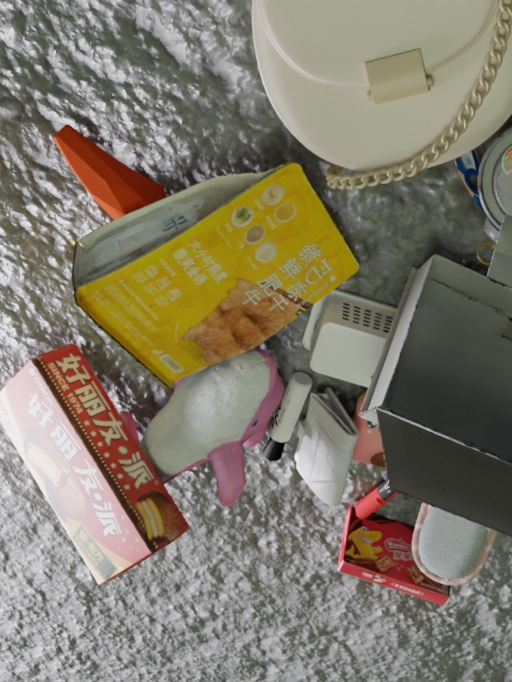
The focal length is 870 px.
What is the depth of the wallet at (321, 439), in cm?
94.2
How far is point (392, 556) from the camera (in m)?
1.012
